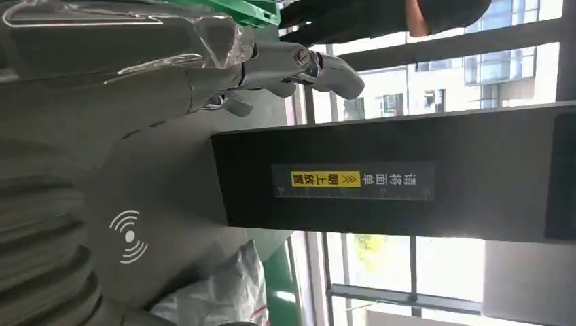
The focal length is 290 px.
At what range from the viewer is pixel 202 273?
14.23 inches
